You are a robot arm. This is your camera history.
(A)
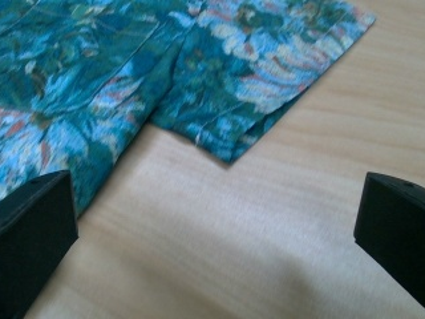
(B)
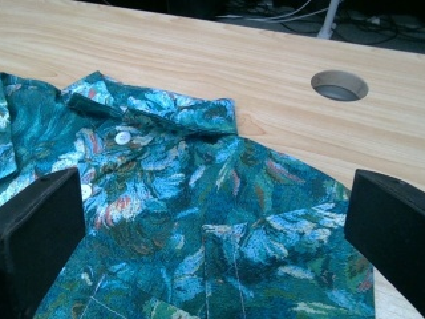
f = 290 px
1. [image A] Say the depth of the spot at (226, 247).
Somewhere near 12 cm.
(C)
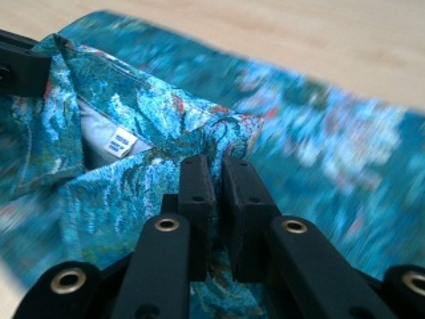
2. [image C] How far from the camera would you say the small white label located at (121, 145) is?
I'd estimate 14 cm.
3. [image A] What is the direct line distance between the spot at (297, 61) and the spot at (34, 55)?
My estimate is 16 cm.
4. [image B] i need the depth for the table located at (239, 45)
I'd estimate 33 cm.
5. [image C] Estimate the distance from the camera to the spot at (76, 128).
About 13 cm from the camera.
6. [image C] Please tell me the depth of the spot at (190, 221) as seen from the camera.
Roughly 7 cm from the viewpoint.
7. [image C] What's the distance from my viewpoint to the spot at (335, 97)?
It's about 21 cm away.
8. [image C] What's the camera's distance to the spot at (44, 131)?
The spot at (44, 131) sits about 13 cm away.
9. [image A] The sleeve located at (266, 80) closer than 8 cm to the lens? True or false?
false
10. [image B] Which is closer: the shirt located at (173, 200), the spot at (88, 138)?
The shirt located at (173, 200), by the look of it.
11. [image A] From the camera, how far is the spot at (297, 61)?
18 cm or so.
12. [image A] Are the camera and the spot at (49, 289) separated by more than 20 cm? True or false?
false
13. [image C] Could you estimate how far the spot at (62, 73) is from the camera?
That's 14 cm.
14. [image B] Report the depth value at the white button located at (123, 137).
Around 22 cm.
